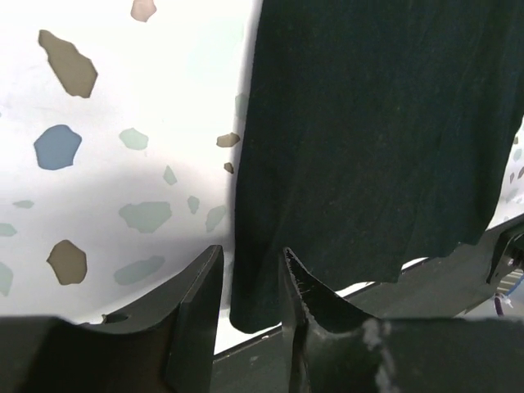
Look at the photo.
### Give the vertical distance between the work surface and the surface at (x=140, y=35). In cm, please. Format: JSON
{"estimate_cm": 0.0}

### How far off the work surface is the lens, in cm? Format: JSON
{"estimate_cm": 11.8}

